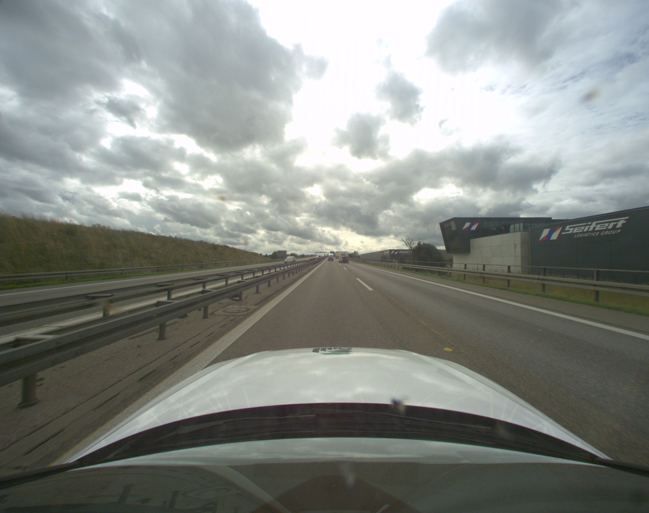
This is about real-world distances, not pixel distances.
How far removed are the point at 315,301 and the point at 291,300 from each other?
2.69 feet

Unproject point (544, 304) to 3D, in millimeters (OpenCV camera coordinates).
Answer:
(6630, 1498, 7463)

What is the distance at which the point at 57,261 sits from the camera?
21.6 meters

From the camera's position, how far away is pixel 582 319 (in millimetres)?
5678

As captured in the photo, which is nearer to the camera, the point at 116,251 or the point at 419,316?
the point at 419,316

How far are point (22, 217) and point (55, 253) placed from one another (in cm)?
643

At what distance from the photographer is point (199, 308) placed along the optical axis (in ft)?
17.2

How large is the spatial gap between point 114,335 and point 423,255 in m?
33.4

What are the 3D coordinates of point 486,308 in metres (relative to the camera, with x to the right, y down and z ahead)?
(4.50, 1.51, 6.93)

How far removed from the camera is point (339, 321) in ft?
18.6

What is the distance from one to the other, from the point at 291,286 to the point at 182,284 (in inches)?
221

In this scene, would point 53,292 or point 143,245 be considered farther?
point 143,245

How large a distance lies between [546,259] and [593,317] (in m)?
85.0

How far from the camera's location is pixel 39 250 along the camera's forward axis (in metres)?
21.4

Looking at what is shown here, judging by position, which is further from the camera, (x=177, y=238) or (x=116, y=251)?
(x=177, y=238)

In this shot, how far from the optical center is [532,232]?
74968mm

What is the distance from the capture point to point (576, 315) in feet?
19.8

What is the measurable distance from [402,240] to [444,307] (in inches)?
1165

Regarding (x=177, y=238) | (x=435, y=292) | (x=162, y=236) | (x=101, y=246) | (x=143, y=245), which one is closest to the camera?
(x=435, y=292)

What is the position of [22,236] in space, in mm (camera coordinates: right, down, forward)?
(-27153, -1597, 21479)

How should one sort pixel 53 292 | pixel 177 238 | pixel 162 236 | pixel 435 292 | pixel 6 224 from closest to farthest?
1. pixel 435 292
2. pixel 53 292
3. pixel 6 224
4. pixel 162 236
5. pixel 177 238

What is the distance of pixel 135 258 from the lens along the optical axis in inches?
1205

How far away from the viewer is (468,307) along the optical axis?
6.92 metres
